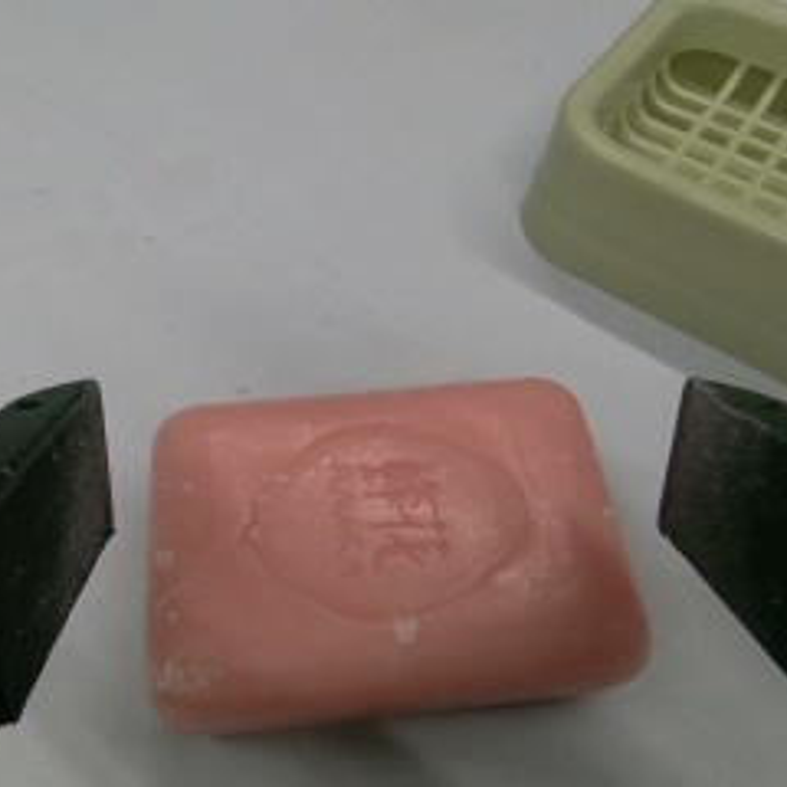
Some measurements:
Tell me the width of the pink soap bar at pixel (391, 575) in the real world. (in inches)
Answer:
The pink soap bar at pixel (391, 575) is roughly 2.0 inches across.
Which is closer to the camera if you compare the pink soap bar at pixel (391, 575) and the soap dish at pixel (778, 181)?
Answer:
Between the pink soap bar at pixel (391, 575) and the soap dish at pixel (778, 181), the one more in the foreground is the pink soap bar.
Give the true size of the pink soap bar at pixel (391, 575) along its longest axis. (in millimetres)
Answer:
The actual length of the pink soap bar at pixel (391, 575) is close to 74 millimetres.
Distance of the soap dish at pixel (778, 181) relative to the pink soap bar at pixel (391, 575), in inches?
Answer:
A straight line from the pink soap bar at pixel (391, 575) to the soap dish at pixel (778, 181) would be 5.6 inches long.
